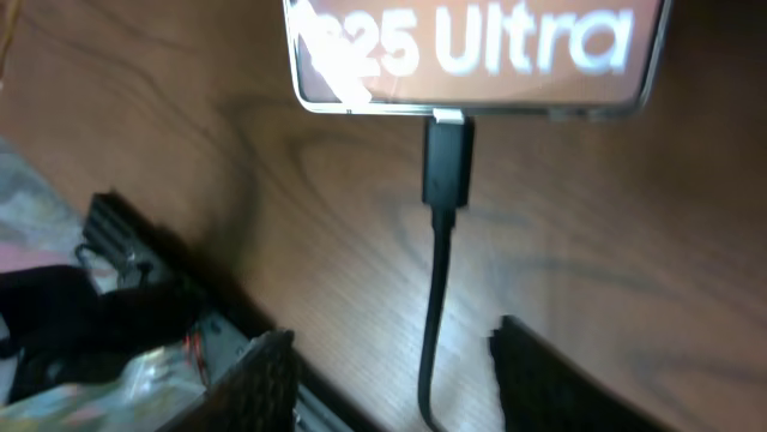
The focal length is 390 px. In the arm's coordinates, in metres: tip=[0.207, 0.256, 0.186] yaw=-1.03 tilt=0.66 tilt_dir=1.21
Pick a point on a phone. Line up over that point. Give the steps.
Phone: pixel (392, 55)
Where the gripper would land: (503, 283)
Offset right in the image ~ 0.008 m, after correcting for the viewing angle (in raw pixels, the point is left of the landing spot)
Offset up in the image ~ 0.068 m
Image right, in the arm's axes = (cos(yaw), sin(yaw)) = (cos(-1.03), sin(-1.03)) = (0.515, -0.857)
Image up, in the arm's axes = (-sin(yaw), cos(yaw)) = (0.857, 0.515)
Move = offset right * image right + offset up * image up = 0.008 * (0.515, -0.857) + 0.068 * (0.857, 0.515) = (0.062, 0.028) m
New position = tip + move = (0.207, 0.256) + (0.062, 0.028) = (0.269, 0.284) m
Length of the move = sqrt(0.062**2 + 0.028**2) = 0.068 m
Lined up before moving (within 0.02 m)? 0.068 >= 0.02, so no
